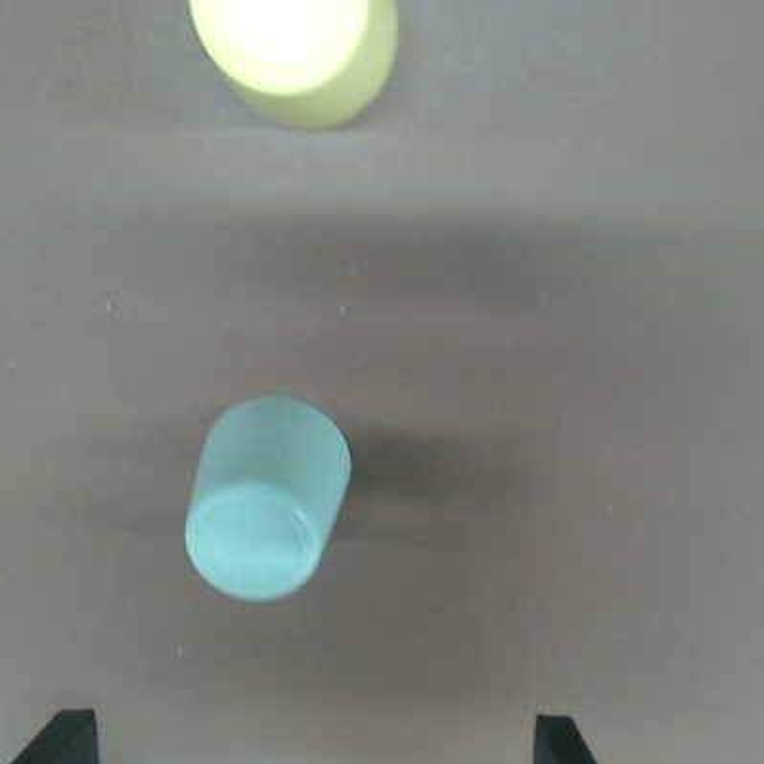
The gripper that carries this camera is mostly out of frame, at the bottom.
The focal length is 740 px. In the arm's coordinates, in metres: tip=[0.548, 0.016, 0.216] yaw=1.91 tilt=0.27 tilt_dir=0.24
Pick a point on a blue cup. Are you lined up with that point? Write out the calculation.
Blue cup: at (272, 483)
Where the gripper would land: (357, 415)
Gap right in the picture ≈ -0.032 m
Gap up in the picture ≈ -0.004 m
Picture right, in the arm's axes = (cos(yaw), sin(yaw)) = (cos(1.91), sin(1.91)) = (-0.333, 0.943)
Picture up, in the arm's axes = (-sin(yaw), cos(yaw)) = (-0.943, -0.333)
Move = gap right × picture right + gap up × picture up = -0.032 × (-0.333, 0.943) + (-0.004) × (-0.943, -0.333) = (0.014, -0.029) m
Target = tip + move = (0.548, 0.016) + (0.014, -0.029) = (0.562, -0.013) m
Distance to move = √(0.014² + (-0.029)²) = 0.032 m
Lined up (within 0.02 m)? 0.032 ≥ 0.02, so no
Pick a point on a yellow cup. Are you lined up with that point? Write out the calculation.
Yellow cup: at (305, 62)
Where the gripper would land: (357, 415)
Gap right in the picture ≈ -0.012 m
Gap up in the picture ≈ 0.147 m
Picture right, in the arm's axes = (cos(yaw), sin(yaw)) = (cos(1.91), sin(1.91)) = (-0.333, 0.943)
Picture up, in the arm's axes = (-sin(yaw), cos(yaw)) = (-0.943, -0.333)
Move = gap right × picture right + gap up × picture up = -0.012 × (-0.333, 0.943) + 0.147 × (-0.943, -0.333) = (-0.135, -0.060) m
Target = tip + move = (0.548, 0.016) + (-0.135, -0.060) = (0.413, -0.044) m
Distance to move = √((-0.135)² + (-0.060)²) = 0.148 m
Lined up (within 0.02 m)? 0.148 ≥ 0.02, so no
